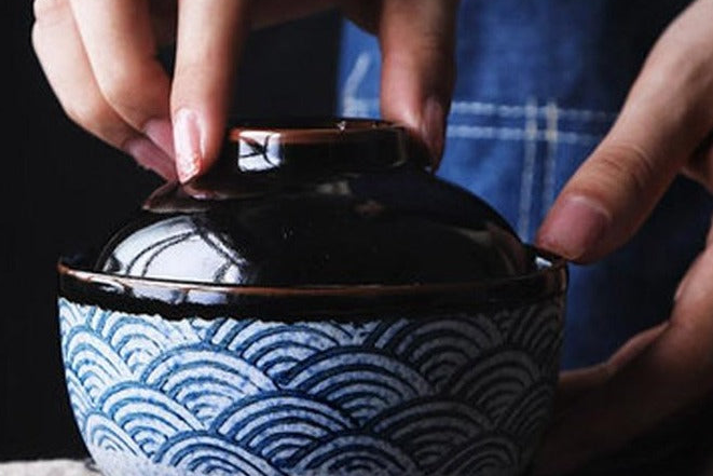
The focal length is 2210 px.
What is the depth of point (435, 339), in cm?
56.5
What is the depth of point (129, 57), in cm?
66.9
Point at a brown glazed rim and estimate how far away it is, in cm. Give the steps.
Pixel: (309, 294)
Edge pixels: (63, 294), (563, 289)
Size in the image = √((563 - 63)² + (294 - 289)²) = 500 px
Physical size ≈ 12.8 cm
Depth = focal length × physical size / size in the image = 2210 × 12.8 / 500 = 56.6 cm
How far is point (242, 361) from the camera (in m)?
0.564
